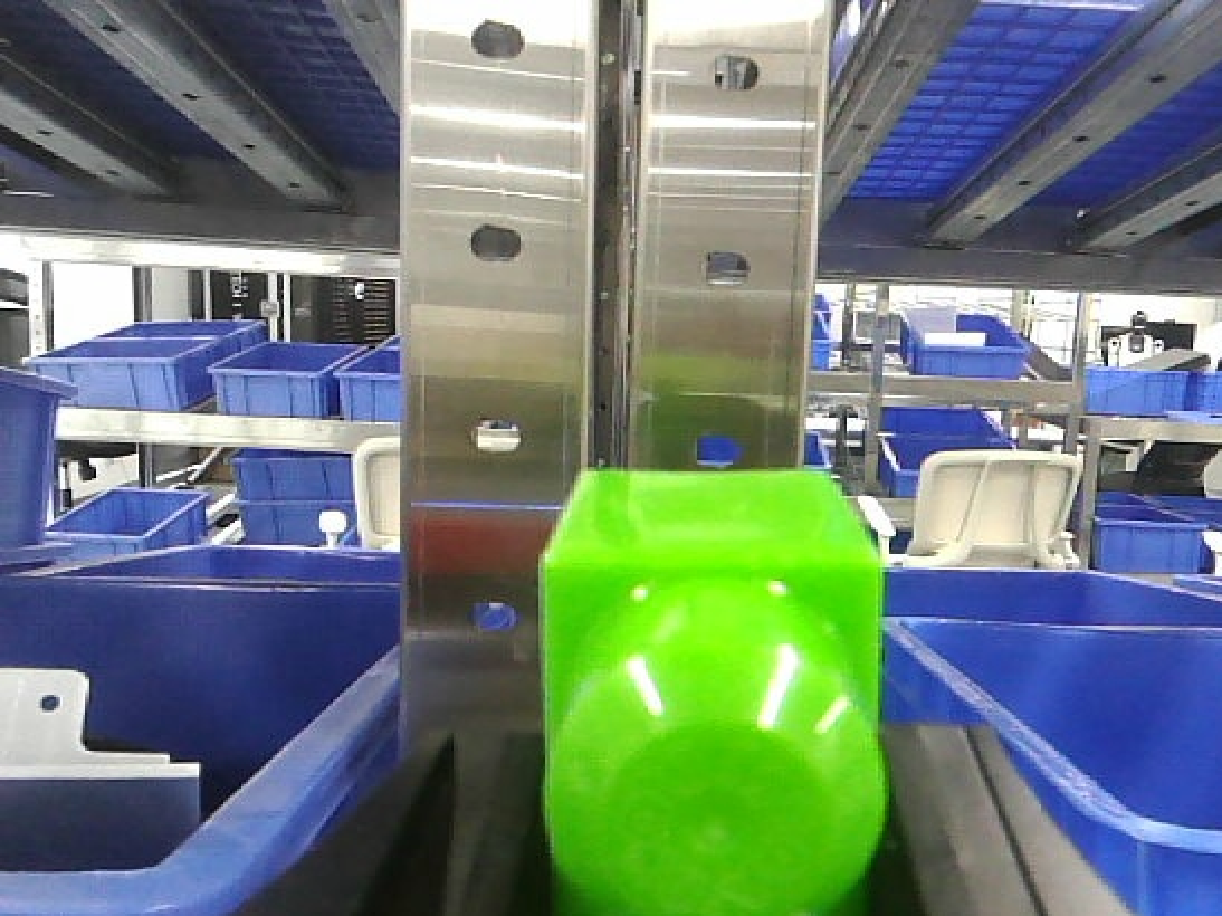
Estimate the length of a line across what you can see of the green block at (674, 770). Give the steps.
Physical span: about 2.9 cm
Opposite edges: (545, 772), (883, 768)
Apparent span = sqrt((883 - 545)^2 + (772 - 768)^2) = 338 px
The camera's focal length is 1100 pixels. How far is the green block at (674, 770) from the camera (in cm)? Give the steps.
Depth = focal length * physical span / apparent span = 1100 * 2.9 / 338 = 9.4 cm
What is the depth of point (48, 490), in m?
1.011
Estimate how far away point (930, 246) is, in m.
1.024
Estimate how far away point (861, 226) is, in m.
1.013
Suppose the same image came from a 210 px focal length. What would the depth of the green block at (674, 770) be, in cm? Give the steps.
Depth = focal length * physical span / apparent span = 210 * 2.9 / 338 = 1.8 cm
